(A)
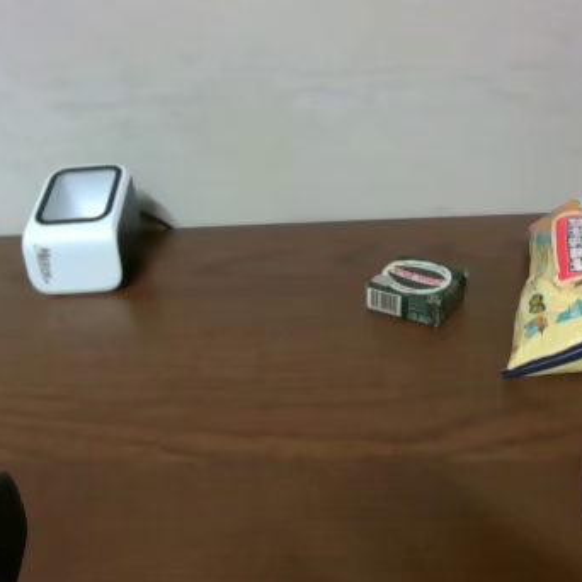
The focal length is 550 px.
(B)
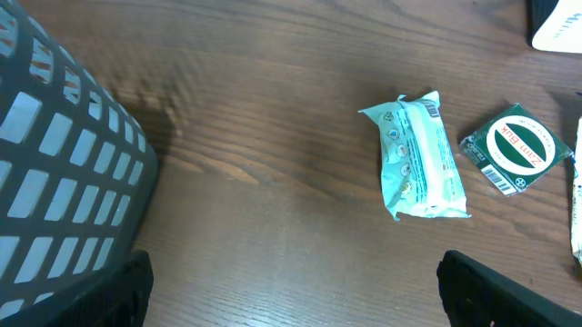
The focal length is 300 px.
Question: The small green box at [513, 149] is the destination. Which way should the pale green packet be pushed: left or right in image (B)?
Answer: right

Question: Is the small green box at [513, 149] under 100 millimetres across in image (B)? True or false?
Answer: True

